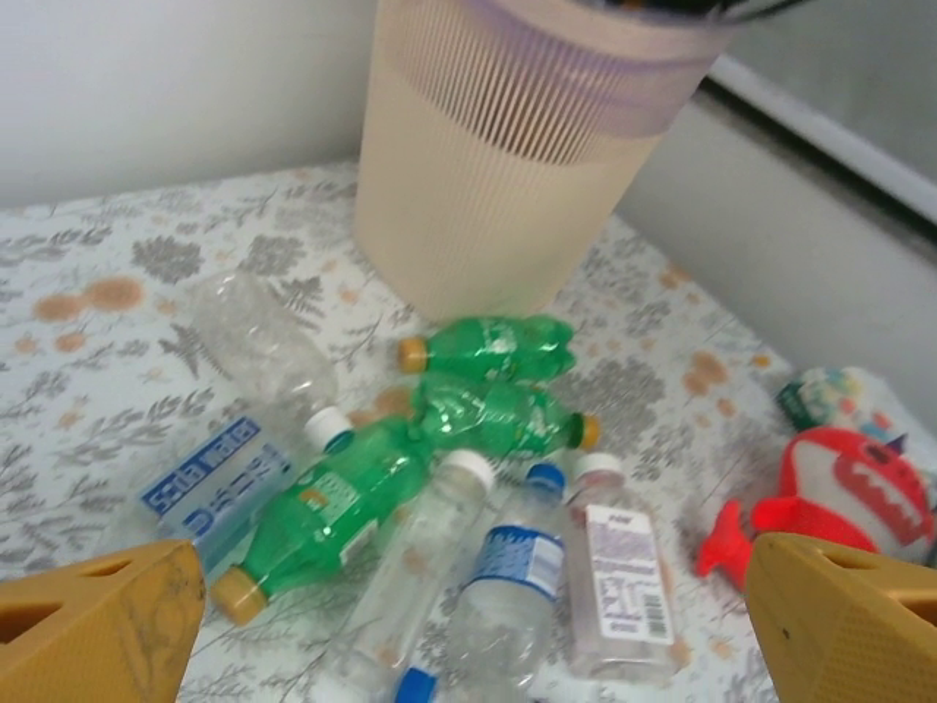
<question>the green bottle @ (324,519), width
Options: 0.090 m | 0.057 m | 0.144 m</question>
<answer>0.057 m</answer>
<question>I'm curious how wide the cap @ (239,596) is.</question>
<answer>0.029 m</answer>
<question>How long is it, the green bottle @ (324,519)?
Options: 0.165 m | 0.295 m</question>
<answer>0.165 m</answer>
